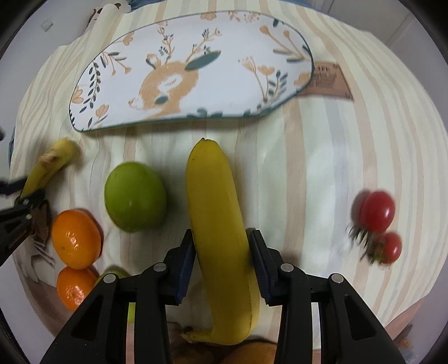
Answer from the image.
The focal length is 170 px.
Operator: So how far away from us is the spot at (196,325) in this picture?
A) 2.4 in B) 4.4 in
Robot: B
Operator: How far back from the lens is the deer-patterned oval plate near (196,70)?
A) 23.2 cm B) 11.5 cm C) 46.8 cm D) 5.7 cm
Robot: B
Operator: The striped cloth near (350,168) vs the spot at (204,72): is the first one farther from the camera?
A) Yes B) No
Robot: B
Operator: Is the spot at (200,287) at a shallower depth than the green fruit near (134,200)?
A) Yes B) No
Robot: B
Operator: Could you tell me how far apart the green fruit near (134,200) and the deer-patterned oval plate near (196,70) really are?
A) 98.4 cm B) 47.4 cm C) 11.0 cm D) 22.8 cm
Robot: C
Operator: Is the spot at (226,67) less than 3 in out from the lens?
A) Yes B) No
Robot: B
